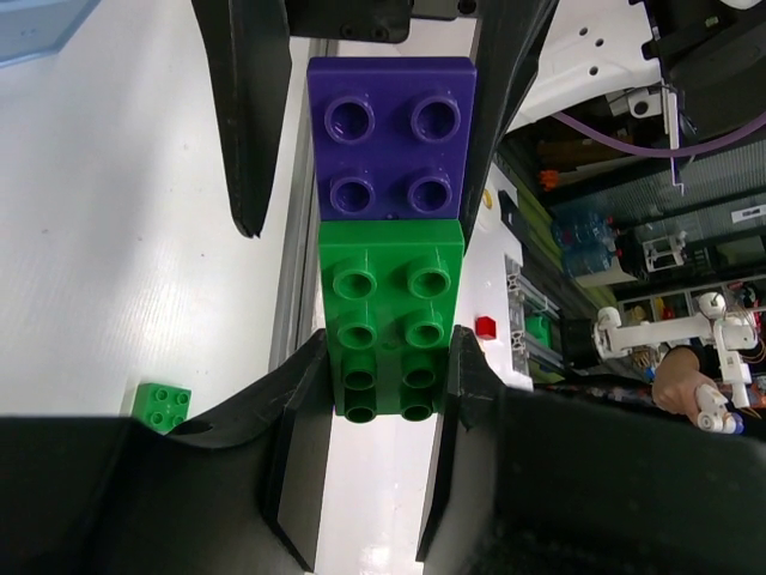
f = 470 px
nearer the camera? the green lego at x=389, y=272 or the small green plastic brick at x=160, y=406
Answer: the green lego
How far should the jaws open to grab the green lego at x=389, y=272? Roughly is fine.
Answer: about 3 cm
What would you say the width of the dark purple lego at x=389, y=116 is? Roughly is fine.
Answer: about 3 cm
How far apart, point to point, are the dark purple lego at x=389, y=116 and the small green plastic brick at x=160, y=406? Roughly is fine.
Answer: about 30 cm
